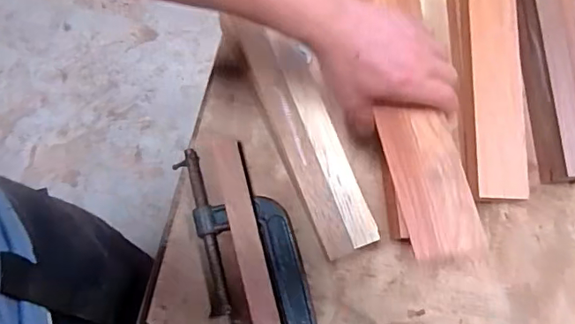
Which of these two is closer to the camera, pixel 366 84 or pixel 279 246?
pixel 366 84

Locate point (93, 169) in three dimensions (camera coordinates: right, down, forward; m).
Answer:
(-0.515, 0.020, 1.333)

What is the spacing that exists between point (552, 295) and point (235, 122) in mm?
446

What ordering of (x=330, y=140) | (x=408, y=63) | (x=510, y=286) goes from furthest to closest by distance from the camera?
(x=510, y=286), (x=330, y=140), (x=408, y=63)

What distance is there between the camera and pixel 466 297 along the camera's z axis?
1.977 ft

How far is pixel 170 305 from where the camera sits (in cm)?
59.0

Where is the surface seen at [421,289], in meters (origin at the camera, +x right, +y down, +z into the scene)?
(0.164, 0.155, 0.605)

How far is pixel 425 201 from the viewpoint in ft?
1.395

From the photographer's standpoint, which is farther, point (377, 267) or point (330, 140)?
point (377, 267)

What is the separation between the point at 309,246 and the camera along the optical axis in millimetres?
610

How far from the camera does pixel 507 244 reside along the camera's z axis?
0.617 m

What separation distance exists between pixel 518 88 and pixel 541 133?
0.240 ft

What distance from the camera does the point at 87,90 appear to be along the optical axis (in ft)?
4.464

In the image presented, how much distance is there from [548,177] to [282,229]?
336mm

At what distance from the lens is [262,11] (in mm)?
381

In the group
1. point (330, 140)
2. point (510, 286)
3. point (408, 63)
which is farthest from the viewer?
point (510, 286)

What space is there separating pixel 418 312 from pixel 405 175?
0.241 metres

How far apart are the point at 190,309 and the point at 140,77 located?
94.7cm

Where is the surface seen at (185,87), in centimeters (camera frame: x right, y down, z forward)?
(-28.4, -20.7, 140.4)

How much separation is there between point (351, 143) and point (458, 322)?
0.830ft

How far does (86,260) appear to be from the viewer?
22.33 inches

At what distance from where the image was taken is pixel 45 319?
1.373 ft
